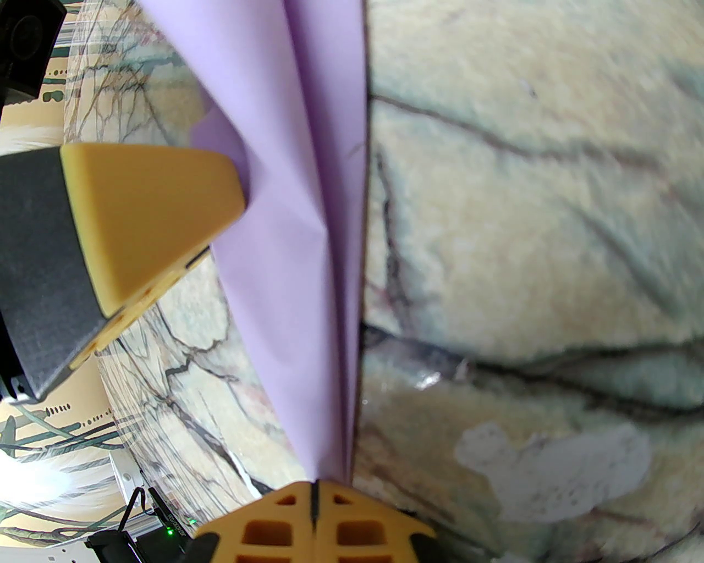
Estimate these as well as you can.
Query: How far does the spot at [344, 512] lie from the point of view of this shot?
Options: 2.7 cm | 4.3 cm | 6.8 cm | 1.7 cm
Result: 6.8 cm
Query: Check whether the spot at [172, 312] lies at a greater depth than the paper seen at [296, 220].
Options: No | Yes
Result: Yes
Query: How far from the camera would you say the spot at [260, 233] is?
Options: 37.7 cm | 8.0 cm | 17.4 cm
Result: 8.0 cm
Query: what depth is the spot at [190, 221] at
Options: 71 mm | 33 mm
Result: 71 mm
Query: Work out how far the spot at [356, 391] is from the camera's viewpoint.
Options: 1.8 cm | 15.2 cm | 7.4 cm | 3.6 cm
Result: 7.4 cm
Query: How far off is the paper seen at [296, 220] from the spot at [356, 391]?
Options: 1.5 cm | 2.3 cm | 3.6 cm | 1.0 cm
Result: 3.6 cm
